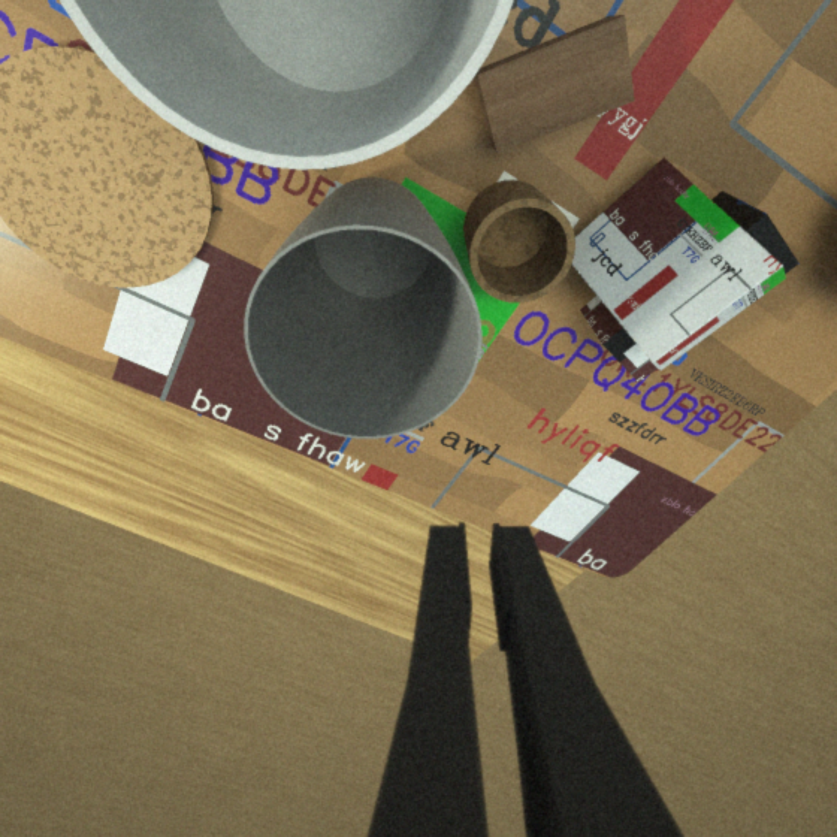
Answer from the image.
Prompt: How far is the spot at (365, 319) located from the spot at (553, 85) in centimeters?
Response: 12.7

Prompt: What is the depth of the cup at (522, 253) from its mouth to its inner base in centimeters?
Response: 3.4

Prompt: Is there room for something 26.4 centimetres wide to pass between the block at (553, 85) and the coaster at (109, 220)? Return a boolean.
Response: False

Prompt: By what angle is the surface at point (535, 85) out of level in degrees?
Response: 0

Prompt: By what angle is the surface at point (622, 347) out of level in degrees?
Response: 0

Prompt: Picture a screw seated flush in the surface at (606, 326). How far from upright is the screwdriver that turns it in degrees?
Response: 90

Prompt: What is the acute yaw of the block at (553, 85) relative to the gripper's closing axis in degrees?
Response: 20

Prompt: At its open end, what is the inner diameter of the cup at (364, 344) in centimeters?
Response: 7.6

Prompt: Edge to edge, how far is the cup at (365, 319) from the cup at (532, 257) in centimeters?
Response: 0.9

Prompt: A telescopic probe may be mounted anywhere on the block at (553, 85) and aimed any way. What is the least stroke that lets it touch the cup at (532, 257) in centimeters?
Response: 1.6

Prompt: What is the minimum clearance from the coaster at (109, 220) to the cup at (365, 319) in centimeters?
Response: 4.7

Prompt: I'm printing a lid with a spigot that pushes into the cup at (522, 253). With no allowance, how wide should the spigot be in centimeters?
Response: 3.9

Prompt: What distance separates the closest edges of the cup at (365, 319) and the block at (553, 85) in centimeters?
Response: 3.8

